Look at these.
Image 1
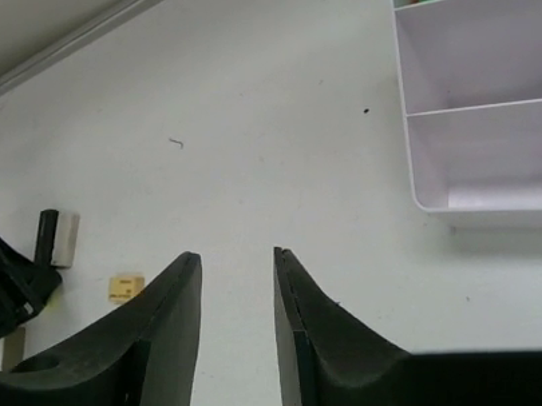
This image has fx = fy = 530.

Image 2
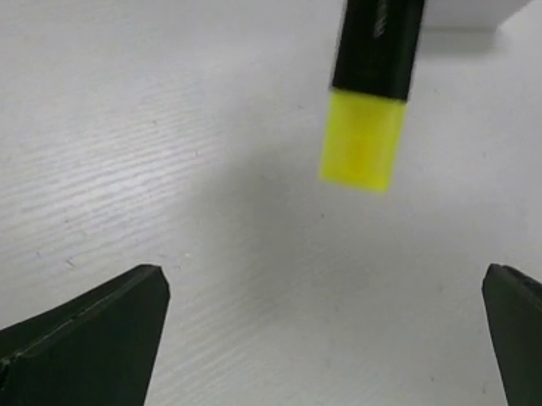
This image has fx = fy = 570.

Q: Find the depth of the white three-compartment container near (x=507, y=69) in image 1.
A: ~12.4 in
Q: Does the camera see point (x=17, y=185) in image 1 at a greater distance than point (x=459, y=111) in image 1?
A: yes
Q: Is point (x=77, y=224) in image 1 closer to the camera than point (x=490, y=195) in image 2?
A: no
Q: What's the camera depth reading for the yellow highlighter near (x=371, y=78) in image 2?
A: ~7.1 in
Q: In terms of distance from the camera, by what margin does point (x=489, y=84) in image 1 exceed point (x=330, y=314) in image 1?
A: ~9.2 in
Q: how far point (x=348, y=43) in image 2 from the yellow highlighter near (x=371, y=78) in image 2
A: ~0.5 in
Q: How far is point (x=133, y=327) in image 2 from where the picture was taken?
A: ~5.2 in
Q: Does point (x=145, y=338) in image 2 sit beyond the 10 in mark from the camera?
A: no
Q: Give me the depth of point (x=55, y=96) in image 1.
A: ~23.9 in
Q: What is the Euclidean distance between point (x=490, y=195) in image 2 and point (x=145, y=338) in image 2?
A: ~10.9 in
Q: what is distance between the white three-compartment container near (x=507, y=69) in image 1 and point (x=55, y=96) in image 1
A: ~19.3 in
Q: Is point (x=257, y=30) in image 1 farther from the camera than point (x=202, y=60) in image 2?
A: yes
